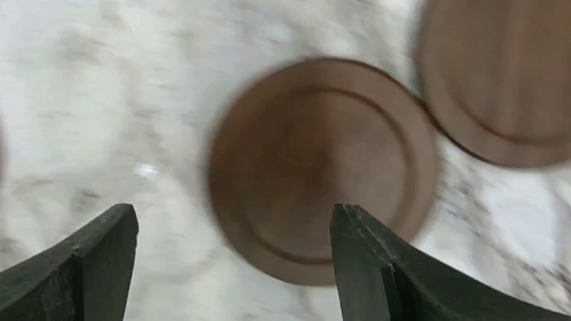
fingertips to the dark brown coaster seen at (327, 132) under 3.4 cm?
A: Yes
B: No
B
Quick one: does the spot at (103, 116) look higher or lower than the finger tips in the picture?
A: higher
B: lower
A
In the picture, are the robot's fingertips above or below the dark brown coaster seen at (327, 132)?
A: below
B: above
A
